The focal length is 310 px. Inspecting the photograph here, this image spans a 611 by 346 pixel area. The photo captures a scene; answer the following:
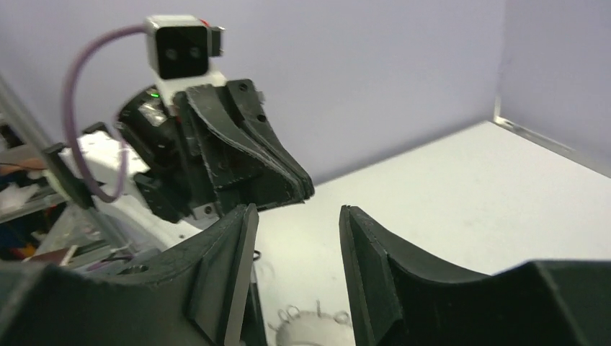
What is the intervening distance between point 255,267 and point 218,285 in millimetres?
571

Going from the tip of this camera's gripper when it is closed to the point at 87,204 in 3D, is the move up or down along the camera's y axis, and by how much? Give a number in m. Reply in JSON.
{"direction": "down", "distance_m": 0.032}

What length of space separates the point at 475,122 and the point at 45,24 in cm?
98.8

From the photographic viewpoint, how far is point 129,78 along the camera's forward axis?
0.59m

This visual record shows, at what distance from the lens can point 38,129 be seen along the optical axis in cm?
59.0

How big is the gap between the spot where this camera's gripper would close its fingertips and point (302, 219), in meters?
0.57

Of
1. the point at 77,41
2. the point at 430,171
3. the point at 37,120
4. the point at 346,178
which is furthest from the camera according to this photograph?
the point at 346,178

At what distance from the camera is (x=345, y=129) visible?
0.77 m

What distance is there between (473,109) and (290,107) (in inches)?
19.99

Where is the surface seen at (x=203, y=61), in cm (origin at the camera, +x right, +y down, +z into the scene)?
(-7.9, -8.8, 24.8)

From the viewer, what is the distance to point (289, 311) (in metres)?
0.53

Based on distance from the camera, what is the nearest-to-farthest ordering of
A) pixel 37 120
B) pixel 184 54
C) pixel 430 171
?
pixel 184 54, pixel 37 120, pixel 430 171

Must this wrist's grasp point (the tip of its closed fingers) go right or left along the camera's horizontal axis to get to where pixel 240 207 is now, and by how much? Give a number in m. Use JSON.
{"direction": "left", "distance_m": 0.024}

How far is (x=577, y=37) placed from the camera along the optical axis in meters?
0.60

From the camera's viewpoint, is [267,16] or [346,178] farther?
[346,178]

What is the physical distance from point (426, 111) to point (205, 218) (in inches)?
28.51

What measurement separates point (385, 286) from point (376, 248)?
15 mm

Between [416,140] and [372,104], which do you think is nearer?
[372,104]

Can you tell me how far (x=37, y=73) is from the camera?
55.4 centimetres

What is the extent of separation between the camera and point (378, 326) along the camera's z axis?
3.24 inches

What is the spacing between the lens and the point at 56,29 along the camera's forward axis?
0.53m

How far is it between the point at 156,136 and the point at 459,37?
28.54 inches

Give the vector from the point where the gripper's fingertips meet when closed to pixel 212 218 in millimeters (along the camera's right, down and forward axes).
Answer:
(-64, 16, 80)

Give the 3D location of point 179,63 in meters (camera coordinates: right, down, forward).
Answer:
(-0.094, -0.083, 0.238)

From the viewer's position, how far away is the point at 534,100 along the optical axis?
2.430 ft

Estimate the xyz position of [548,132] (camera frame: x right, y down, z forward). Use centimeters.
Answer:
(58.4, -9.6, 73.6)

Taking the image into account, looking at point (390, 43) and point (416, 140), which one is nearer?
point (390, 43)
